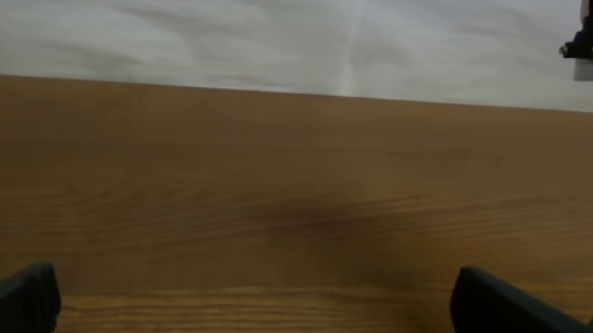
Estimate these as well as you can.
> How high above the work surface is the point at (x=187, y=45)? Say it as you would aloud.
six centimetres
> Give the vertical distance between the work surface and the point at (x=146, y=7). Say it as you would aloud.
eleven centimetres
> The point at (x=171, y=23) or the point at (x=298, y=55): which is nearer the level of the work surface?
the point at (x=298, y=55)
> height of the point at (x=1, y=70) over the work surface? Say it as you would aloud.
zero centimetres
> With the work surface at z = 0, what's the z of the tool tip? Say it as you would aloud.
seventeen centimetres
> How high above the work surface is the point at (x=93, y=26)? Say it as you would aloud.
eight centimetres
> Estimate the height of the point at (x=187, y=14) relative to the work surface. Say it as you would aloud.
eleven centimetres
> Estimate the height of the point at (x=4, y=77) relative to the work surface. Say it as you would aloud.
zero centimetres
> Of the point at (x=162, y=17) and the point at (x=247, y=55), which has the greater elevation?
the point at (x=162, y=17)
